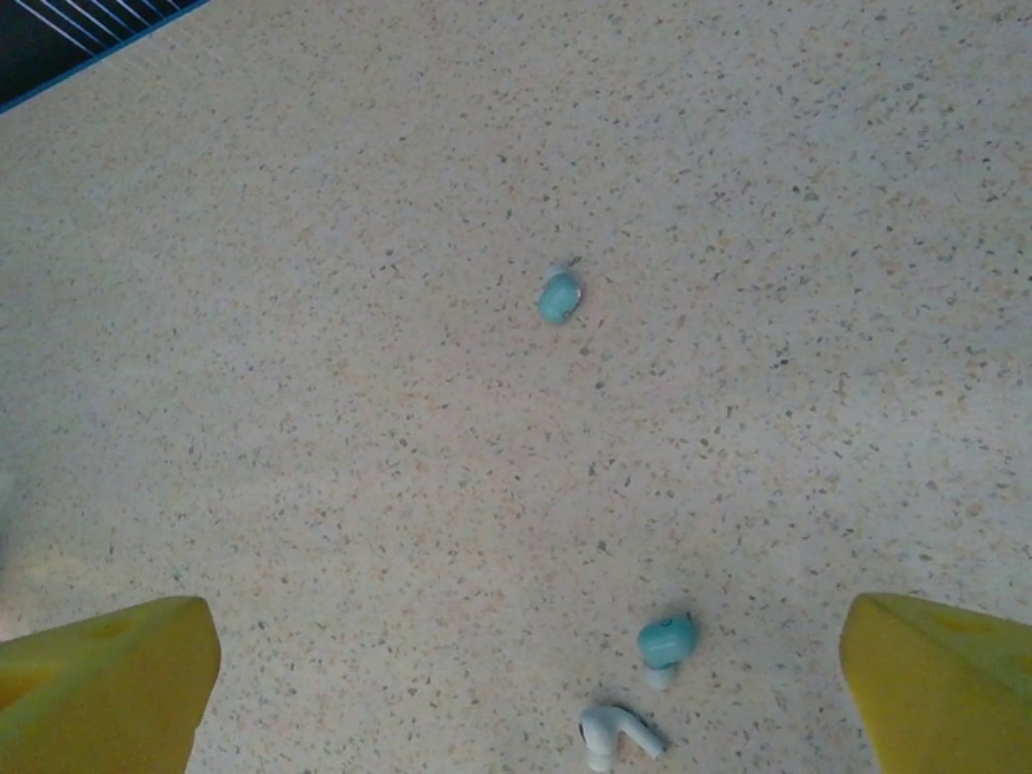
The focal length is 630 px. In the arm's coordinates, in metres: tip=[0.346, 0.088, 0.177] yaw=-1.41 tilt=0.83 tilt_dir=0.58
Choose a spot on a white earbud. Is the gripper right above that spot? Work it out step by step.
White earbud: pixel (615, 734)
Going straight down, the gripper lands at: (708, 593)
Offset right in the image ≈ -0.038 m
Offset up in the image ≈ -0.051 m
Image right, in the arm's axes = (cos(yaw), sin(yaw)) = (cos(-1.41), sin(-1.41)) = (0.160, -0.987)
Image up, in the arm's axes = (-sin(yaw), cos(yaw)) = (0.987, 0.160)
Move = offset right × image right + offset up × image up = -0.038 × (0.160, -0.987) + (-0.051) × (0.987, 0.160) = (-0.056, 0.029) m
Goal = tip + move = (0.346, 0.088) + (-0.056, 0.029) = (0.290, 0.117) m
Length of the move = √((-0.056)² + 0.029²) = 0.063 m
Lined up (within 0.02 m)? 0.063 ≥ 0.02, so no
